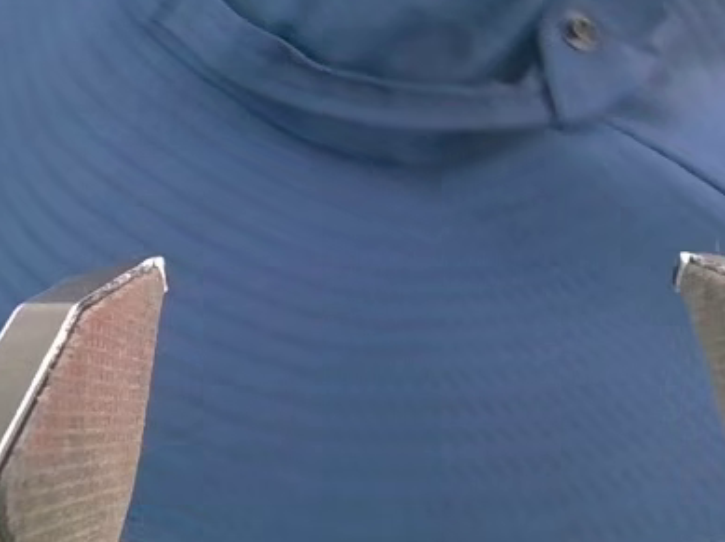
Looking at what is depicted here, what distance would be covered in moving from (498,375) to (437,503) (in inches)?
1.18

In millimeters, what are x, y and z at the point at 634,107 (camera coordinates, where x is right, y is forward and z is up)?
(67, 183, 40)

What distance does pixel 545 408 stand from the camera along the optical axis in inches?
6.20

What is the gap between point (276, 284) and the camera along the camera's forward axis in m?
0.16

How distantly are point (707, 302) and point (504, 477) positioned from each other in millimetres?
67

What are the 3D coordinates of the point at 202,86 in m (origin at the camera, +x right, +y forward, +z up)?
(-0.037, 0.167, 0.043)

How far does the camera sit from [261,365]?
15.7cm

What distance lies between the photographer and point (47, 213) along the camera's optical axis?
15.7 cm

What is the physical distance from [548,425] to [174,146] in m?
0.10

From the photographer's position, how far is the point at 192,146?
0.16 meters

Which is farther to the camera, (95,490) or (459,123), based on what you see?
(459,123)

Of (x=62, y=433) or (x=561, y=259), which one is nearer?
(x=62, y=433)

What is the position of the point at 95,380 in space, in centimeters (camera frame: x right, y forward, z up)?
(-2.8, 7.6, -1.2)

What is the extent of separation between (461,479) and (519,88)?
0.287 feet

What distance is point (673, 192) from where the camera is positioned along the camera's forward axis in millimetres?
169

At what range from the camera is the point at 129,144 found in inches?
6.47

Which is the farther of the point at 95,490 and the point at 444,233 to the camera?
the point at 444,233

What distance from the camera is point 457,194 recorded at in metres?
0.17

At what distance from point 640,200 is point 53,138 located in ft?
0.44

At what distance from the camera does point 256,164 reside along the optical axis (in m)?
0.16

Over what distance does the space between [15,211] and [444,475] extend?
109mm
